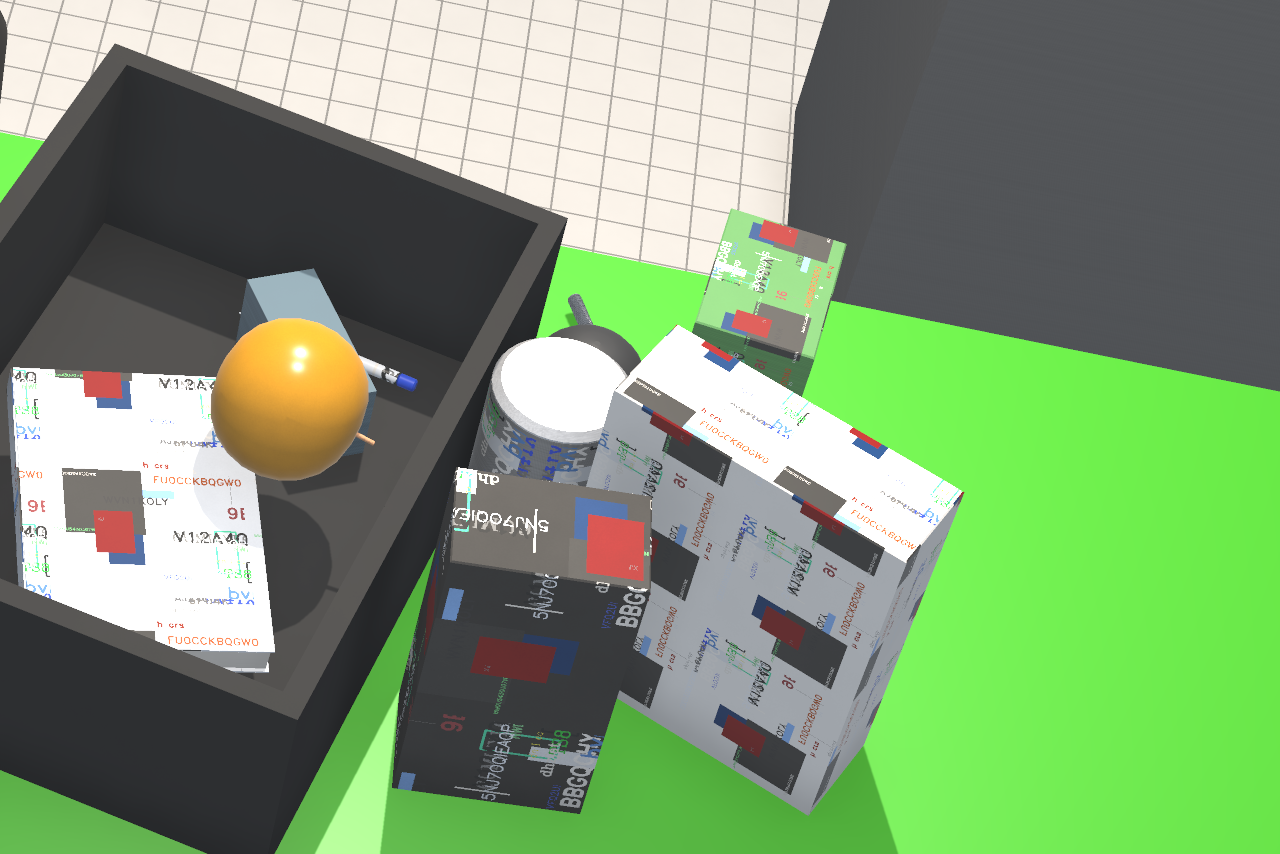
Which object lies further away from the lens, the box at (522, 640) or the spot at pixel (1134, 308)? the spot at pixel (1134, 308)
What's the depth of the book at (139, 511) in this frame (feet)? 6.1 feet
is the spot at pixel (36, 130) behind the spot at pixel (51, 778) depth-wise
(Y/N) Y
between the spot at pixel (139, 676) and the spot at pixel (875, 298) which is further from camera the spot at pixel (875, 298)
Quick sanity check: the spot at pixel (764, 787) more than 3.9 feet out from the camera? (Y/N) Y
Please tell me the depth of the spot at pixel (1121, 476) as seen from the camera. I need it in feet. 6.9 feet
